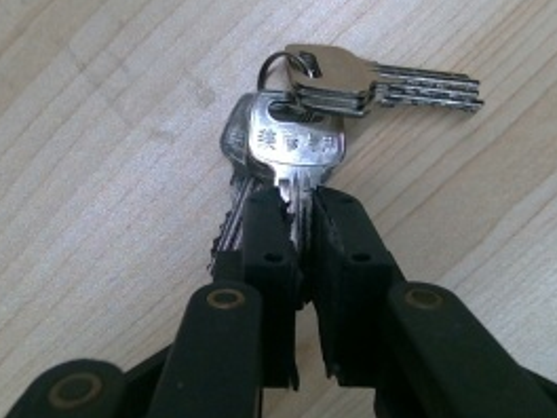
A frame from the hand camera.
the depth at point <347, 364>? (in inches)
3.2 in
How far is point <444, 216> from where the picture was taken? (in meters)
0.128 m
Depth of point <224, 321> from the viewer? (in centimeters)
6.7 cm
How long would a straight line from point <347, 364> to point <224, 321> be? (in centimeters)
2.7 cm
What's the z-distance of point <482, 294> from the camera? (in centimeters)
12.9 cm
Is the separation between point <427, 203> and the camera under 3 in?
no
